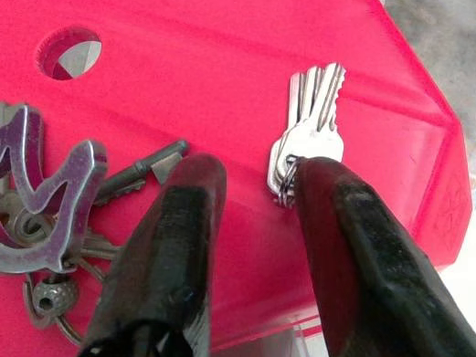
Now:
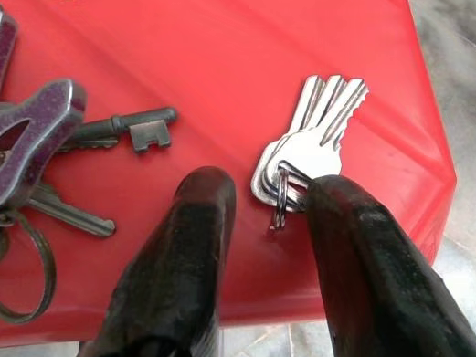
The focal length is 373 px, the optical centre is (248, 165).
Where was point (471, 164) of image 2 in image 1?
out of view
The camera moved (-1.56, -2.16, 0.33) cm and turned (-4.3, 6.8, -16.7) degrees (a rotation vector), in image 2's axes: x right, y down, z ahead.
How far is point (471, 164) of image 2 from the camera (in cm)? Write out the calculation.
Match in image 1: out of view, so can't triangulate
Depth by eye ≈ 59.6 cm
